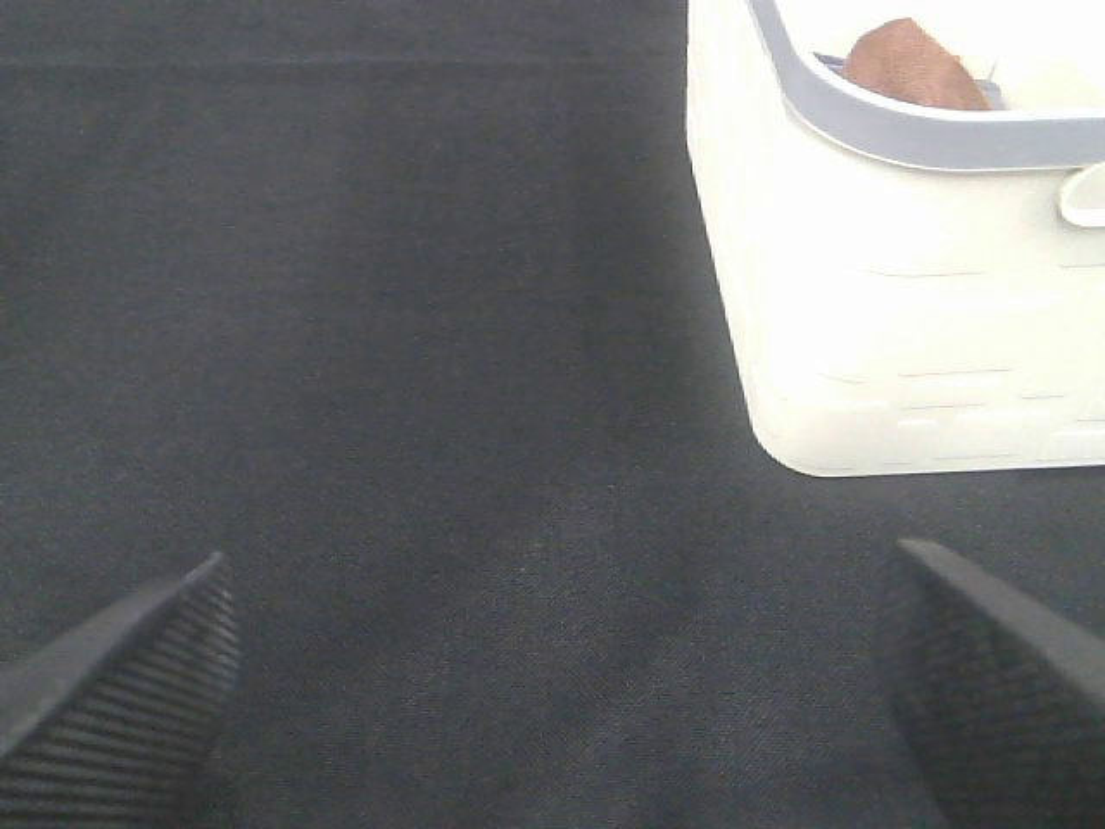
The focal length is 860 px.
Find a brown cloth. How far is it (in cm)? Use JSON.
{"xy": [915, 66], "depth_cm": 47.4}
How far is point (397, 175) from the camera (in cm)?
58.1
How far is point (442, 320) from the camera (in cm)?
49.6
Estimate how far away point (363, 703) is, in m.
0.359
